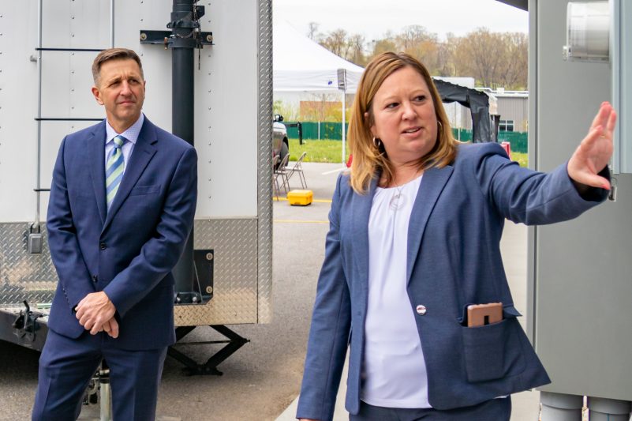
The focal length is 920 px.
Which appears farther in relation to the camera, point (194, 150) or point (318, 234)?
point (318, 234)

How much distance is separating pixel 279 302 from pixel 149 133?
5.53 meters

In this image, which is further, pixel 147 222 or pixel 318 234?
pixel 318 234

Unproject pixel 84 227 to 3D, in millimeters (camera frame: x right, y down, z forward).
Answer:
(-1030, 74, 4094)

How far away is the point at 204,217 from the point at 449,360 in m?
4.01

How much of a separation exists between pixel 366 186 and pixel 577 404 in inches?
75.6

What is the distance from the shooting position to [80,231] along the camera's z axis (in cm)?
411

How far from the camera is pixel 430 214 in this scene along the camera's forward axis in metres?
2.55

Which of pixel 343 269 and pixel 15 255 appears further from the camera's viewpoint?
pixel 15 255

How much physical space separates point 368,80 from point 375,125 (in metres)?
0.13

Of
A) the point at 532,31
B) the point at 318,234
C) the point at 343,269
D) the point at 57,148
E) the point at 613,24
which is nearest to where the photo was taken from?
the point at 613,24

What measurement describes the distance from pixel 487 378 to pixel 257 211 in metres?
4.00

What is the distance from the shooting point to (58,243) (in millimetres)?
4082

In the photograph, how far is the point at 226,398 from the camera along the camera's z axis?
20.9ft

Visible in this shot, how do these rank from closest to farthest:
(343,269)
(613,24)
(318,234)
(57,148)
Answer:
(613,24), (343,269), (57,148), (318,234)

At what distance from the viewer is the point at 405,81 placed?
2656 millimetres

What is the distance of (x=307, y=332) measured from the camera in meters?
8.27

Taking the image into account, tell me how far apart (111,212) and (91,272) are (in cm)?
29

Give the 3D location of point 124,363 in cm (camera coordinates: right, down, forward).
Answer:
(-84, 67, 405)

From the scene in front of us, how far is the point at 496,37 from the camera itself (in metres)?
72.8

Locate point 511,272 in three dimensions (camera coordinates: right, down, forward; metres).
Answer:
(2.28, 0.72, 10.77)

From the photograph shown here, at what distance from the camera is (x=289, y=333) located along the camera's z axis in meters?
8.20

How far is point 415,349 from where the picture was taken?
255 centimetres
